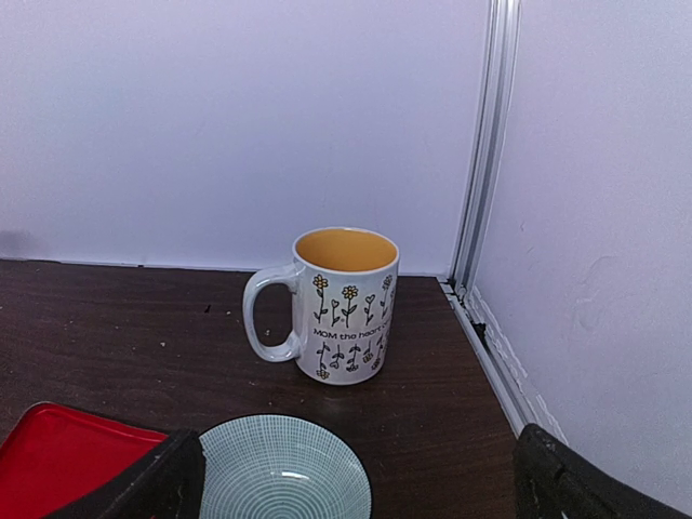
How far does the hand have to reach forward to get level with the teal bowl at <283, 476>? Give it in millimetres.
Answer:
Roughly 68mm.
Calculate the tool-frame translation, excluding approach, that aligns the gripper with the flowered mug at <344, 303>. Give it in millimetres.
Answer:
You'd move 8mm left and 56mm down.
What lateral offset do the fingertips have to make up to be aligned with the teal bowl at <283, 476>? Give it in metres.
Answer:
From here, 0.045m left.
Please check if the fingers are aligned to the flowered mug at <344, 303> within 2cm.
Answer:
no
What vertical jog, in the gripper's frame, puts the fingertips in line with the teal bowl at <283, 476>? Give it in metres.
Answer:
Move the gripper 0.123m down.
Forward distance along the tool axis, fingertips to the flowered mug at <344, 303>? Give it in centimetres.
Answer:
17.8cm along the approach axis.
